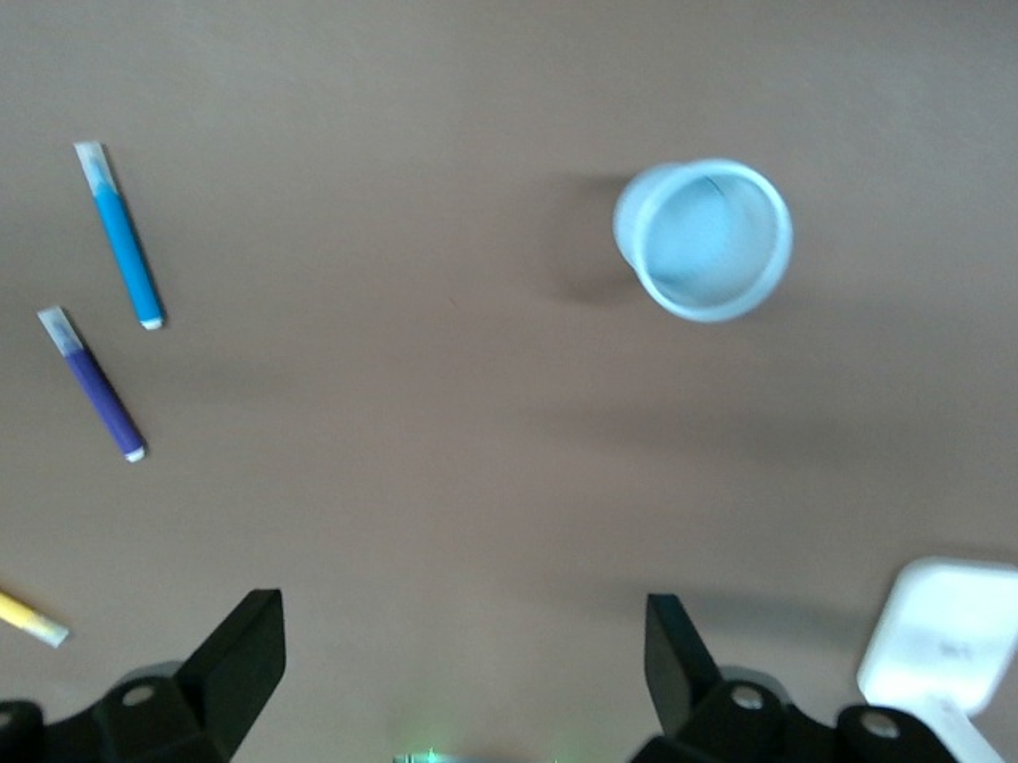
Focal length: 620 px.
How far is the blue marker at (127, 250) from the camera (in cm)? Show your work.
True span ≈ 13.5 cm
Edge pixels: (87, 141), (156, 328)
Span in the image = sqrt((156 - 87)^2 + (328 - 141)^2) = 199 px
Depth = focal length * true span / span in the image = 620 * 13.5 / 199 = 42.1 cm
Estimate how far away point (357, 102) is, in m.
0.417
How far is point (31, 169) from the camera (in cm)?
43.3
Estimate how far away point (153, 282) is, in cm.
46.2
